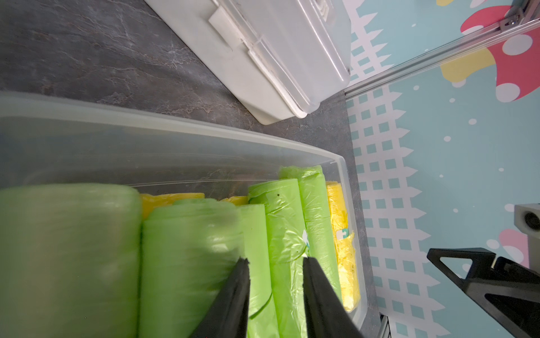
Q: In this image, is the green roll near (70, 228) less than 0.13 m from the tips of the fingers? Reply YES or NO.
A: YES
